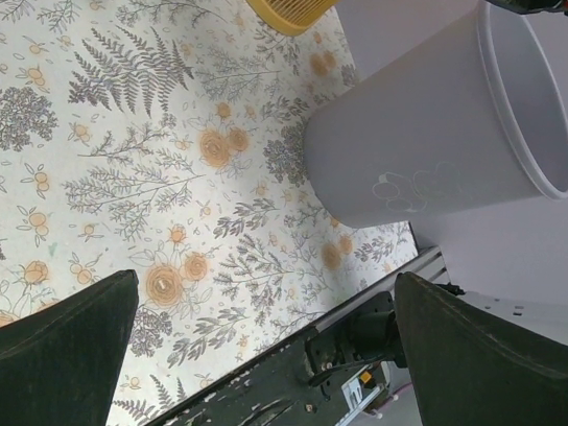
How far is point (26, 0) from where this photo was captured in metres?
0.404

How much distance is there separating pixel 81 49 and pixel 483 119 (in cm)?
39.8

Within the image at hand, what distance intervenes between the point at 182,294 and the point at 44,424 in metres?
0.361

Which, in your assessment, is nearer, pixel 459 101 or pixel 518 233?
pixel 459 101

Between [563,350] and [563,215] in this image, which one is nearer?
[563,350]

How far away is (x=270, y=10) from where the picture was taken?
0.629m

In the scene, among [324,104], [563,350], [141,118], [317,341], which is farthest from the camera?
[324,104]

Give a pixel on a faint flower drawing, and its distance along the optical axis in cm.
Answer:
(413, 188), 53.4 cm

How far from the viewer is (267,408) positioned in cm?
47.9

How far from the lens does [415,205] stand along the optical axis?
1.820ft

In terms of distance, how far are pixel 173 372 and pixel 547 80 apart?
551 mm

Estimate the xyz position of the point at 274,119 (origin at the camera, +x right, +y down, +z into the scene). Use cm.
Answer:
(-1.4, -12.5, 60.6)

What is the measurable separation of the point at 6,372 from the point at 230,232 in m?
0.430

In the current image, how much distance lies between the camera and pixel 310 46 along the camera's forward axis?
71.1 cm

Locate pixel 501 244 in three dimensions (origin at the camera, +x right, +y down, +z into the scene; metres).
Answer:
(0.372, 0.055, 0.771)

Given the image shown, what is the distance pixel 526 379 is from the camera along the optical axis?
0.074 m

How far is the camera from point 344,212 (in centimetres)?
62.8

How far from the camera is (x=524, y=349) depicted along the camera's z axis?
0.084 metres
